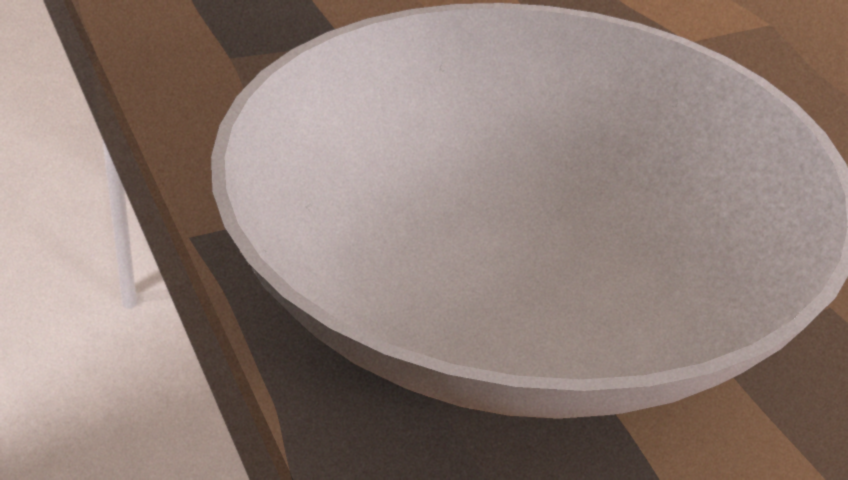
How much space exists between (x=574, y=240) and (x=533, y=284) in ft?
0.07

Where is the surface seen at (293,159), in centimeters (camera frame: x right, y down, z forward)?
(-3.3, -2.0, 33.0)

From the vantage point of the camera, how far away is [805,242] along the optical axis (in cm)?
30.6

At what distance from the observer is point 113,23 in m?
0.42

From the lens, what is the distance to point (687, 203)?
0.34m

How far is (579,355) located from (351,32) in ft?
0.35

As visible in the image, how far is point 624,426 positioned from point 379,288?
0.223 feet

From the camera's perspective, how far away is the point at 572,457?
28.6 cm

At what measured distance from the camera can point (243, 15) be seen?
427 mm

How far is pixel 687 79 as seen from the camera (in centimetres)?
35.0

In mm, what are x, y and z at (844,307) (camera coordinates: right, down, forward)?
(106, 17, 330)

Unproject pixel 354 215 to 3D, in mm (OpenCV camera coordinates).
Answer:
(-18, -6, 336)

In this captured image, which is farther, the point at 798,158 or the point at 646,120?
the point at 646,120

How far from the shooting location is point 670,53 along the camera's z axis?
1.154 ft

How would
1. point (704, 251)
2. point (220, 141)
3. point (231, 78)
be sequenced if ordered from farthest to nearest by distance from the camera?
point (231, 78) > point (704, 251) > point (220, 141)

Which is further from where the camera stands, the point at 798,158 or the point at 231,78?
the point at 231,78

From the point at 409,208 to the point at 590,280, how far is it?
52mm

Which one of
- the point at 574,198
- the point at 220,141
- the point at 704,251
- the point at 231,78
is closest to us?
the point at 220,141

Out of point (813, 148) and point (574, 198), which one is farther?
point (574, 198)

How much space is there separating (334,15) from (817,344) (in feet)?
0.64

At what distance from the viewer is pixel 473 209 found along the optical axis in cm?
34.7

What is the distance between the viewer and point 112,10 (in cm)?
42.5

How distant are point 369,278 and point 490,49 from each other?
80 mm
